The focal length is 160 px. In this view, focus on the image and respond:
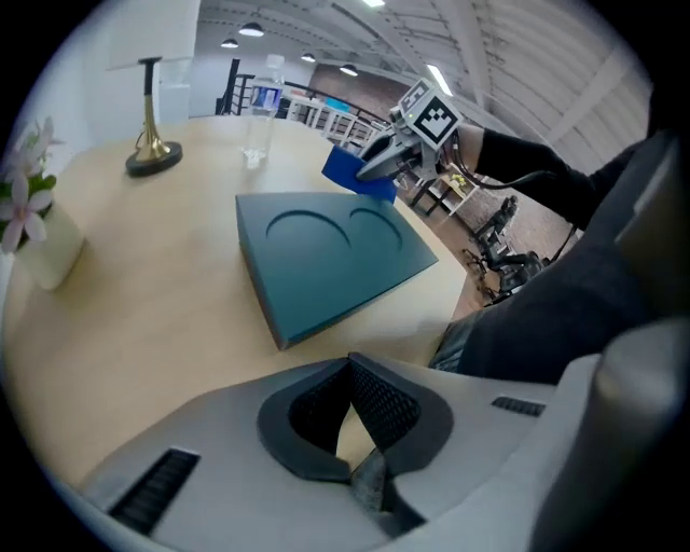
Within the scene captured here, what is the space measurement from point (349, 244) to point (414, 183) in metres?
4.63

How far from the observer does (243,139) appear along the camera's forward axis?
0.33 m

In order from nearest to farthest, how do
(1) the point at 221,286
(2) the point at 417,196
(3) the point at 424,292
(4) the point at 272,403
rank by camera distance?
(4) the point at 272,403, (1) the point at 221,286, (3) the point at 424,292, (2) the point at 417,196

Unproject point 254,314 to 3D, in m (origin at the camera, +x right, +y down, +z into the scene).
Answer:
(-0.093, 0.042, 0.151)

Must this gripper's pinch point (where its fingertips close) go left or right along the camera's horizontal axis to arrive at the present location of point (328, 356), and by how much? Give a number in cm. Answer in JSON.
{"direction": "left", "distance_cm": 2.7}

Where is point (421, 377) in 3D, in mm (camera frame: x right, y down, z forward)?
(34, 48, 63)

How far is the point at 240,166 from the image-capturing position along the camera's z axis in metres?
0.27

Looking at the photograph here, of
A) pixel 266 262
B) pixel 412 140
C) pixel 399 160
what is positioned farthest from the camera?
pixel 399 160

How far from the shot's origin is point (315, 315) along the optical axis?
11.4cm

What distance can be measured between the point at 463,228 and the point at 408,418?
489.0 centimetres

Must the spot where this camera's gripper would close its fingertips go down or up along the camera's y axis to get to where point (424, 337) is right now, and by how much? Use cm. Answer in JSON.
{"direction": "down", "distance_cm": 4.8}

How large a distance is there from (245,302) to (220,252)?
7.2 centimetres

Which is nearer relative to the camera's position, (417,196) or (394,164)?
(394,164)

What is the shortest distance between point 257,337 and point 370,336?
0.421ft

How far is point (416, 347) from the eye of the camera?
212 millimetres

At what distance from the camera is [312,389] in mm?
63

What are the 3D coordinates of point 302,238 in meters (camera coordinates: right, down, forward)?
(-0.040, -0.031, 0.146)

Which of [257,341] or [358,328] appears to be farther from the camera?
[358,328]

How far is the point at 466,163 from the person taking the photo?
201mm

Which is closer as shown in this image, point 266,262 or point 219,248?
point 266,262

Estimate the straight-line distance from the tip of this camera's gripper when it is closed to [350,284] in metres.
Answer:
0.05

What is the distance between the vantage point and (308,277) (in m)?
0.13

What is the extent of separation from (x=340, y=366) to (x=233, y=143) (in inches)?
20.99

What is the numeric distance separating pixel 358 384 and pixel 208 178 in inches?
14.61

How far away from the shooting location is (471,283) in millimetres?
2247

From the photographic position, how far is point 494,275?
3.03 m

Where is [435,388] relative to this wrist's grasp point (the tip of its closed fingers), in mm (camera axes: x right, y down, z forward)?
(27, -7, -58)
